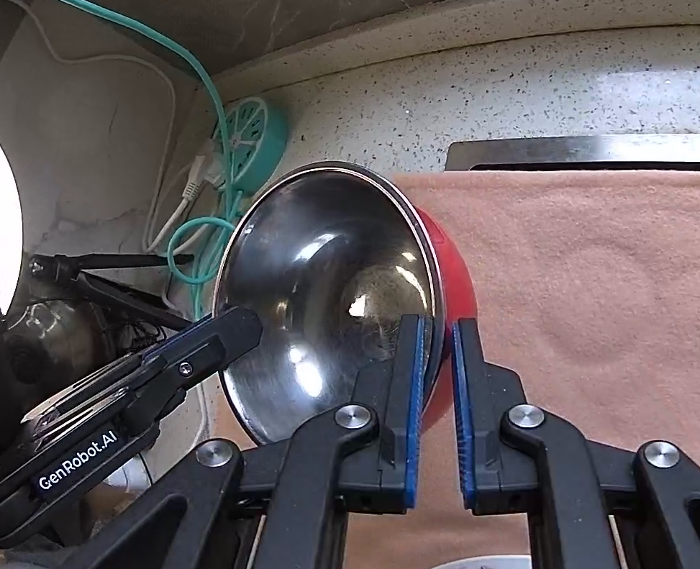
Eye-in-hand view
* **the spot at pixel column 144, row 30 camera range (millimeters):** 270
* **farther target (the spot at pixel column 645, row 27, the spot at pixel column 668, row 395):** spot at pixel column 645, row 27
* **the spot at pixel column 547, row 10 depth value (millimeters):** 253
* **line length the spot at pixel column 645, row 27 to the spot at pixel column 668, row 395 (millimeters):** 260
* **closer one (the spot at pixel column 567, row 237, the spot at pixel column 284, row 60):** spot at pixel column 567, row 237
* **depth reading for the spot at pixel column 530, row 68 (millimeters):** 289
